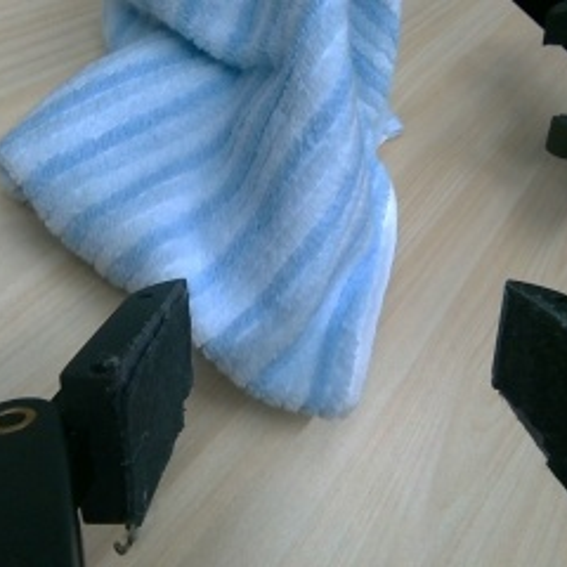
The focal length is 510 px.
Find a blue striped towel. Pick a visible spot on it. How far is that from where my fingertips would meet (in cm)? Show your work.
Where the fingertips would meet: at (344, 317), depth: about 11.4 cm
Blue striped towel: at (194, 166), depth: about 17.4 cm
Forward = object depth - fingertip depth = 17.4 - 11.4 = 6.0 cm
Right of the fingertips: about -4.5 cm
Down from the fingertips: about -4.7 cm
Straight-line distance = sqrt(forward^2 + right^2 + down^2) = sqrt(6.0^2 + (-4.5)^2 + (-4.7)^2) = 8.9 cm
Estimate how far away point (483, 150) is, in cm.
29.6
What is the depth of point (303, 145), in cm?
14.9
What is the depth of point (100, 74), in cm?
17.1
